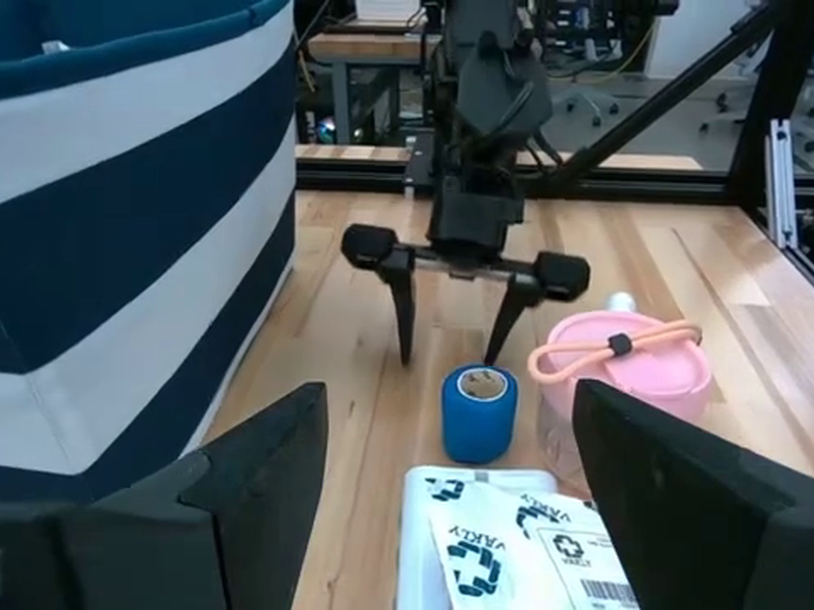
Question: If you stood beside the camera facing the same way as the lens, which side is the pink container at x=663, y=373 on, right or left?
Answer: right

Question: A crop window starts centred on the image; to bring it closer to the pink container at x=663, y=373, should it slide left or right?
Answer: right

